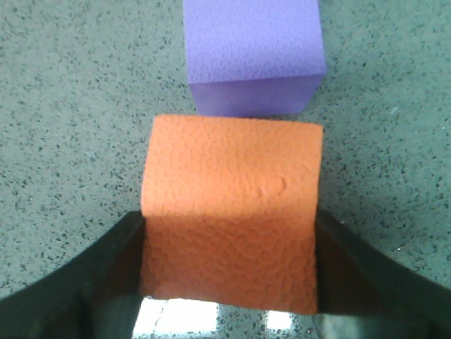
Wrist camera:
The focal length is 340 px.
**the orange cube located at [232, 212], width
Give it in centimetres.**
The orange cube located at [232, 212]: about 5 cm.

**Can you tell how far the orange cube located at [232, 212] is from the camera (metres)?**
Close to 0.11 m.

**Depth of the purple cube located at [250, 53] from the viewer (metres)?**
The purple cube located at [250, 53] sits about 0.15 m away.

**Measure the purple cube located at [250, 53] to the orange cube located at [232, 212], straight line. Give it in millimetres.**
My estimate is 76 mm.

